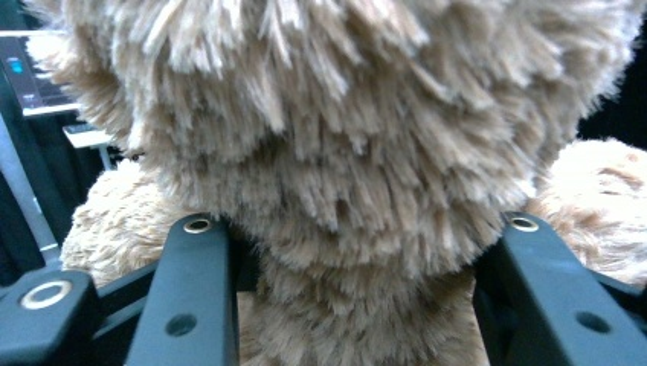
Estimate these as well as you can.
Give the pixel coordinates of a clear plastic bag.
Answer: no clear plastic bag visible
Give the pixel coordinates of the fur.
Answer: [344, 189]
